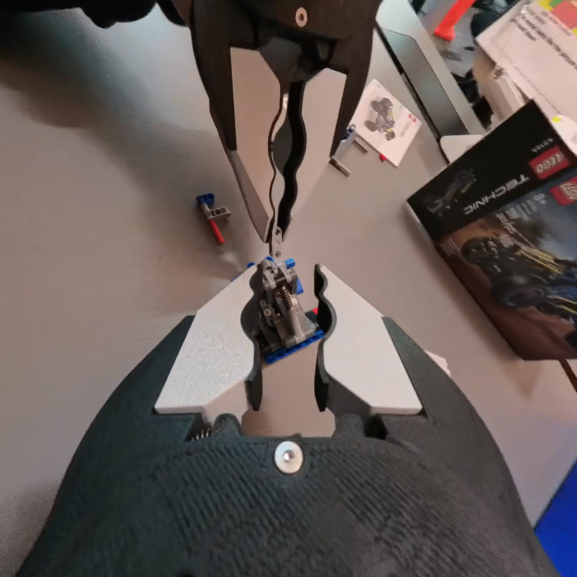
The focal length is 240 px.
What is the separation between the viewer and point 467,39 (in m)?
2.39

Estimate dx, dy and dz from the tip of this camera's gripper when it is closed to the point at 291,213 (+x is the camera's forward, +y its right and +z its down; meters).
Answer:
(0.010, 0.002, -0.036)

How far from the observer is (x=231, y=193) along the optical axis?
23.8 centimetres

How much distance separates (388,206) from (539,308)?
0.663 ft

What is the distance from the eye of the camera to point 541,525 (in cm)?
24.4

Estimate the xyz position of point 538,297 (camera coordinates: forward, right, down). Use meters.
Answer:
(0.263, 0.272, 0.009)

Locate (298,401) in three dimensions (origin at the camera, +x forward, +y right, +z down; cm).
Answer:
(20.2, 0.9, 9.4)

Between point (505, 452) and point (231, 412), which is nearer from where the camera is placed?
point (231, 412)

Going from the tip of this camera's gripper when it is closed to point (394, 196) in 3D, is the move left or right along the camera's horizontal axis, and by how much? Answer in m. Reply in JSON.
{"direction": "right", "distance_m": 0.142}

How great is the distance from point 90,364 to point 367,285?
247 mm

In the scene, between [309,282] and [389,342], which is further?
[309,282]

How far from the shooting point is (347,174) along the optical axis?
0.986 feet

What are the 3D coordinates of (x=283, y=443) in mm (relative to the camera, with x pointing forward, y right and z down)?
(52, -1, 33)

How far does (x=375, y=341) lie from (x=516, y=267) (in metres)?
0.29

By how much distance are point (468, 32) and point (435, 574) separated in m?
4.01

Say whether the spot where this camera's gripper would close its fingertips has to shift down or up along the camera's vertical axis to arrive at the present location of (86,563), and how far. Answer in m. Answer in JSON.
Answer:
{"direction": "down", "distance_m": 0.057}

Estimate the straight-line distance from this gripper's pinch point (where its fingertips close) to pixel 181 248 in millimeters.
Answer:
106

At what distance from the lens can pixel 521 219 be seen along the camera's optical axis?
238mm

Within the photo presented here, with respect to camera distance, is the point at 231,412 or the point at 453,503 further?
the point at 231,412

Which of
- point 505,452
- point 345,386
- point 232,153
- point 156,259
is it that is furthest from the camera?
point 505,452

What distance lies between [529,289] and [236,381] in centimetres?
34.1

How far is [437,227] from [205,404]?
1.112 ft

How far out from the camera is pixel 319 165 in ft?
0.50

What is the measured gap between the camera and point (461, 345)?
0.940 feet

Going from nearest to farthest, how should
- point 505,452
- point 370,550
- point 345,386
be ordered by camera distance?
point 370,550 < point 345,386 < point 505,452

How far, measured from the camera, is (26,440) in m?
0.14

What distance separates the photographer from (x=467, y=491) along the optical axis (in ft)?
0.16
